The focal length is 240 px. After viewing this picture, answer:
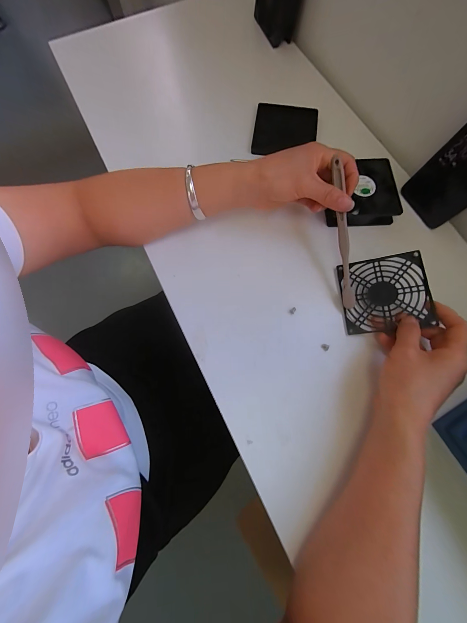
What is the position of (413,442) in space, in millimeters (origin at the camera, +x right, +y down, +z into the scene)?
(153, 111, 208)

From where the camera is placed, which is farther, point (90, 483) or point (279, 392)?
point (279, 392)

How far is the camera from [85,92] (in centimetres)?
56.7

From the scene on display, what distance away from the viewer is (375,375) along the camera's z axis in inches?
11.22

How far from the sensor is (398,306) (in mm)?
288

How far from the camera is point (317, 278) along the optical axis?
1.053ft

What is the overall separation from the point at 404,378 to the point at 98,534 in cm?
29.0

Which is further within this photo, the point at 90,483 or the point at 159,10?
the point at 159,10

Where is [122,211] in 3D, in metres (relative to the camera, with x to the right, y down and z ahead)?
(-0.132, -0.120, 0.293)

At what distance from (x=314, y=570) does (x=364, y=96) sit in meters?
0.840

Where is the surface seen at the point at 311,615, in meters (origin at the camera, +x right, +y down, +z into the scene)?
(0.062, 0.242, 0.195)

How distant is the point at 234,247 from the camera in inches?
13.12

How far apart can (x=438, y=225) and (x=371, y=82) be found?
43.4cm

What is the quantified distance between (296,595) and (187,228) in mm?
400

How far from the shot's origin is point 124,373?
483 mm

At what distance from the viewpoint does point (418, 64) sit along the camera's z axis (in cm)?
49.2

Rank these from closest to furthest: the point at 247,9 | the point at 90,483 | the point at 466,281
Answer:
the point at 90,483, the point at 466,281, the point at 247,9

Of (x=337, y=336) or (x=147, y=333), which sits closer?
(x=337, y=336)

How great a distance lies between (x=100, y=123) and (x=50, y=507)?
2.624 ft

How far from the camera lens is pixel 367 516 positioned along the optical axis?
0.683 ft

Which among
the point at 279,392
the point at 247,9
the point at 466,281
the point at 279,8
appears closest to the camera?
the point at 279,392

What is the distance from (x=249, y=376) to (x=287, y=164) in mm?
244

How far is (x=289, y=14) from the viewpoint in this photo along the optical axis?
0.415 m
